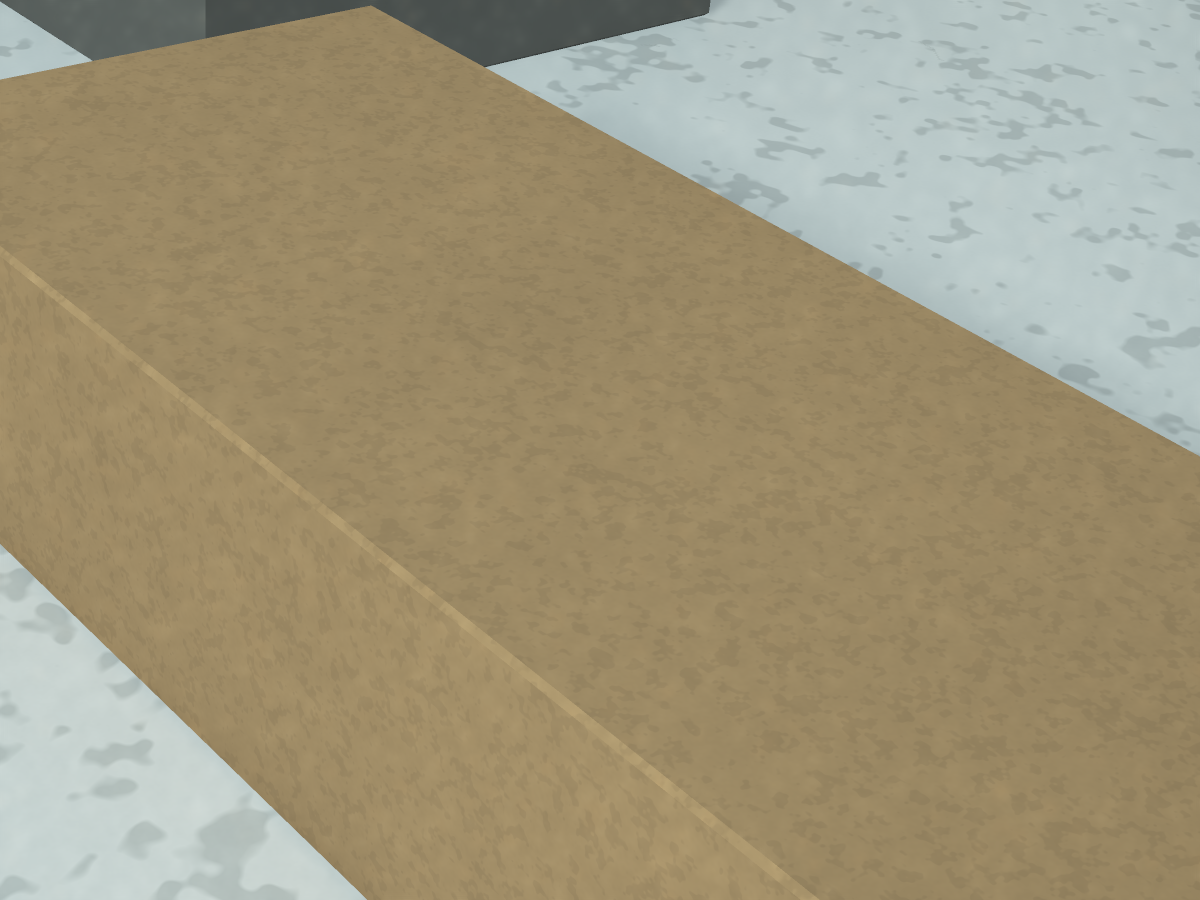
nearer to lens (the spot at pixel x=456, y=555 / the spot at pixel x=838, y=190): The spot at pixel x=456, y=555.
the spot at pixel x=1186, y=569 distance from lens: 10.1 inches.
measured distance the spot at pixel x=1038, y=784 to the spot at pixel x=533, y=895: 2.3 inches.
viewer distance to the spot at pixel x=458, y=646: 9.2 inches.
viewer distance to the spot at pixel x=726, y=569: 9.7 inches.
the spot at pixel x=458, y=646 distance from the spot at pixel x=726, y=569: 1.3 inches.
